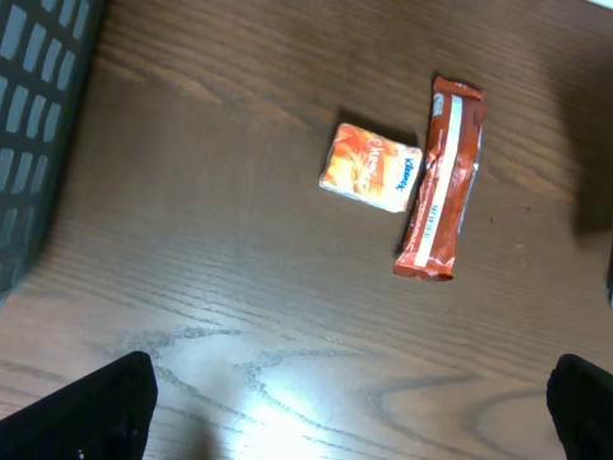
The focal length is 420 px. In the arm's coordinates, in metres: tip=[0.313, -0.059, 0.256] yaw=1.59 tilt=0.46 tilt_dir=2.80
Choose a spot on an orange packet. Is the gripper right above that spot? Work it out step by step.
Orange packet: pixel (424, 262)
Where the gripper would land: (294, 260)
Gap right in the image: about 0.107 m
Gap up in the image: about 0.001 m
Image right, in the arm's axes = (cos(yaw), sin(yaw)) = (cos(1.59), sin(1.59)) = (-0.019, 1.000)
Image up, in the arm's axes = (-sin(yaw), cos(yaw)) = (-1.000, -0.019)
Move = gap right * image right + gap up * image up = 0.107 * (-0.019, 1.000) + 0.001 * (-1.000, -0.019) = (-0.003, 0.107) m
New position = tip + move = (0.313, -0.059) + (-0.003, 0.107) = (0.310, 0.048) m
Length of the move = sqrt((-0.003)^2 + 0.107^2) = 0.107 m
Lined up (within 0.02 m)? 0.107 >= 0.02, so no
